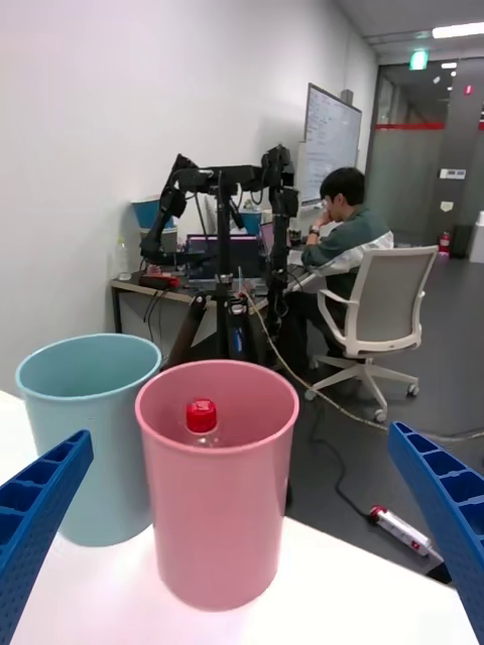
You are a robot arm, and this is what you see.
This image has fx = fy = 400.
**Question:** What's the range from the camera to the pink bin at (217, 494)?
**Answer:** roughly 0.348 metres

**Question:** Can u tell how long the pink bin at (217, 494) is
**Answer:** roughly 0.269 metres

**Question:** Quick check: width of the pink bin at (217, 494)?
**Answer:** roughly 0.141 metres

